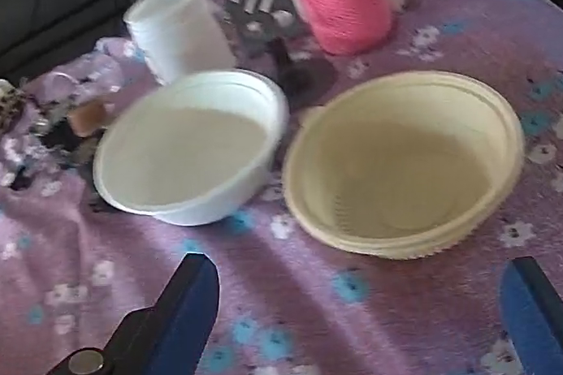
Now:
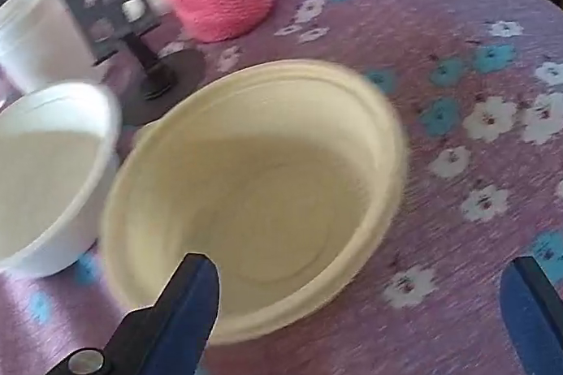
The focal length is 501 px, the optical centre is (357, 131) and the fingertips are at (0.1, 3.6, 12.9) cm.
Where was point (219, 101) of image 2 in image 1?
[373, 97]
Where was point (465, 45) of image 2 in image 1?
[554, 73]
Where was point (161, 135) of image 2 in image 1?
[326, 118]
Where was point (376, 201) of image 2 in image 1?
[501, 175]
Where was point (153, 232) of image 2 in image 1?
[317, 189]
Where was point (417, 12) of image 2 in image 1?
[516, 46]
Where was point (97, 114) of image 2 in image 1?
[263, 98]
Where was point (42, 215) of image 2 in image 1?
[210, 173]
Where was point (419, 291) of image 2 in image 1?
[523, 237]
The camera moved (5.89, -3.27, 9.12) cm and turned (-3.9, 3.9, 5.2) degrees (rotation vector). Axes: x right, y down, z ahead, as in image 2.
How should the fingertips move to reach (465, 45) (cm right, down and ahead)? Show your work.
In image 1: (554, 73)
Lens distortion: too large to triangulate
Depth by eye ≈ 27.5 cm
Right of the camera ≈ 6.1 cm
Down from the camera ≈ -4.9 cm
From the fingertips = (right, down, depth) − fingertips = (6.1, -4.9, 27.5) − (0.1, 3.6, 12.9) = (6.0, -8.5, 14.6) cm
Between the fingers? no
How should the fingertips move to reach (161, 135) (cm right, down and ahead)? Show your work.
In image 1: (326, 118)
Lens distortion: too large to triangulate
Depth by eye ≈ 25.2 cm
Right of the camera ≈ -10.4 cm
Down from the camera ≈ 0.2 cm
From the fingertips = (right, down, depth) − fingertips = (-10.4, 0.2, 25.2) − (0.1, 3.6, 12.9) = (-10.5, -3.4, 12.3) cm
Between the fingers? no
